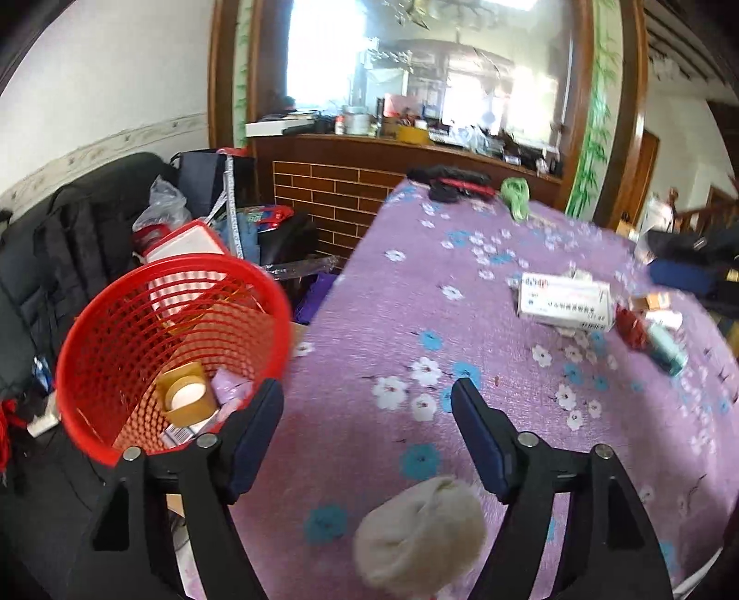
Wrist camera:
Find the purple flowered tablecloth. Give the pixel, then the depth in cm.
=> x=415, y=301, 27.3 centimetres
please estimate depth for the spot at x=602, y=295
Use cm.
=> 23.2 centimetres
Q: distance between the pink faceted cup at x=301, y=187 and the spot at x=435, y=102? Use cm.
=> not found
